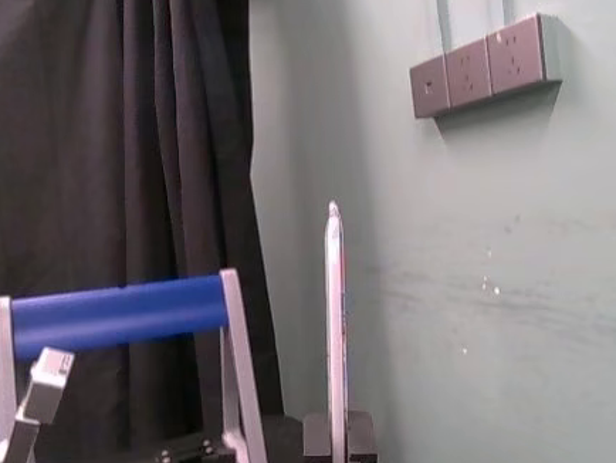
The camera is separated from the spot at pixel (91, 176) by 1.29 meters.
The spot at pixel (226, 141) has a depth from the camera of 1.10 meters.
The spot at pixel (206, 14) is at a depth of 1.10 meters.
